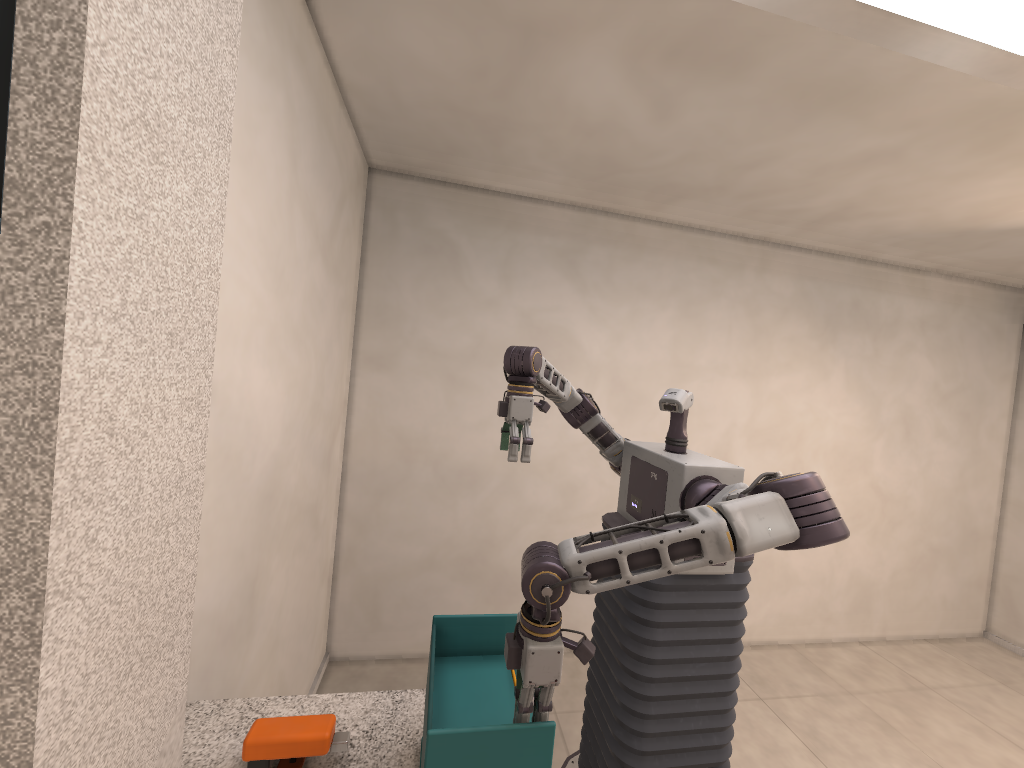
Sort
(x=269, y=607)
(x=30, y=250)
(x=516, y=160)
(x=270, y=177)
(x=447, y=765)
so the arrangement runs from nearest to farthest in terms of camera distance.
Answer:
(x=30, y=250) < (x=447, y=765) < (x=270, y=177) < (x=269, y=607) < (x=516, y=160)

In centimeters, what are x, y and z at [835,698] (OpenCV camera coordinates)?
(185.6, 180.4, 214.7)

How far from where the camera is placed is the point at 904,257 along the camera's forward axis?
8.176ft

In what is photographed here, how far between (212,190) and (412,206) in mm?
1593

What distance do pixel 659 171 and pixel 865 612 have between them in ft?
11.037

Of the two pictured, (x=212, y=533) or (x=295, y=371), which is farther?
(x=295, y=371)

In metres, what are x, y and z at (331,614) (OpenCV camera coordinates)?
(-0.991, 1.266, 2.055)

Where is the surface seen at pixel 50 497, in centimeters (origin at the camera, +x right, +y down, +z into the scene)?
(-48.6, 12.0, 39.4)

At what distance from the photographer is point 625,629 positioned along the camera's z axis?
1042 mm

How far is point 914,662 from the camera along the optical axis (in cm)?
252.7

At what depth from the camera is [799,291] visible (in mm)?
2502

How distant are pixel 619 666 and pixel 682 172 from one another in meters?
2.006

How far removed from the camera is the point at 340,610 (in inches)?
81.21

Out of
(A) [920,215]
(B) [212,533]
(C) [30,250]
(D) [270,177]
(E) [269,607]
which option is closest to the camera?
(C) [30,250]

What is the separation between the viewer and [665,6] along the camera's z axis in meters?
1.017

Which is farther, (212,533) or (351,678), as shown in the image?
(351,678)

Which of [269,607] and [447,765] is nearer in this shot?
[447,765]

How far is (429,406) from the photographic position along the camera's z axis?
2106mm

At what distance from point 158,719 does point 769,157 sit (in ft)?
8.067

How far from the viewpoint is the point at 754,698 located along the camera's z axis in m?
2.091

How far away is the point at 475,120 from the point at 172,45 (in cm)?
127.2

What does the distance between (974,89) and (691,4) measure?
0.995m

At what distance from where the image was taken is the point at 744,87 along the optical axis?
1257mm
